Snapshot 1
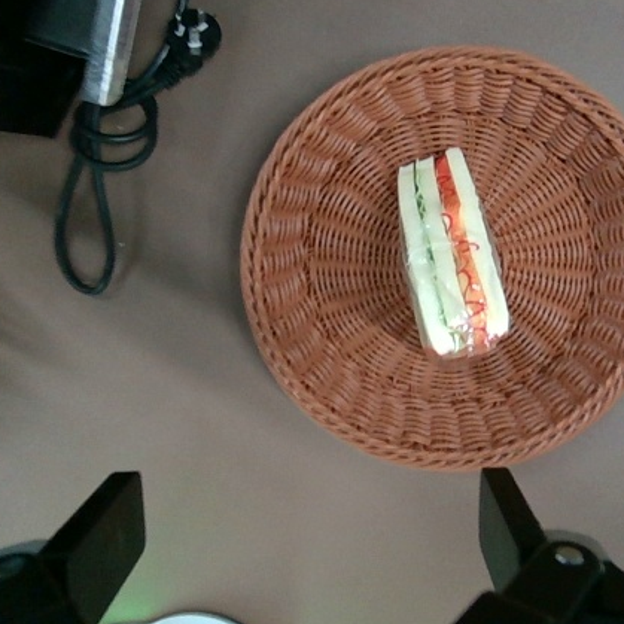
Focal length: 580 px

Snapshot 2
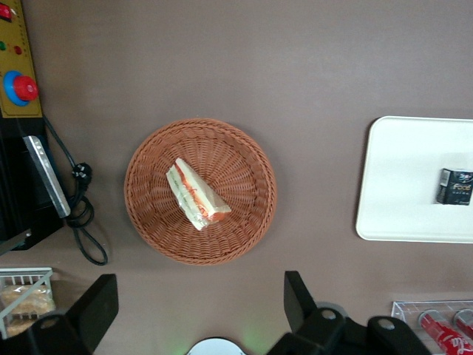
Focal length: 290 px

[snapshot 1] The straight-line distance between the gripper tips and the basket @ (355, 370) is 29.1 cm.
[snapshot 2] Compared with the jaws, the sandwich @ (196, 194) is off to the left.
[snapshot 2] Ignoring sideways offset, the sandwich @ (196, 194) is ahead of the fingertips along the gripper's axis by 34.5 cm.
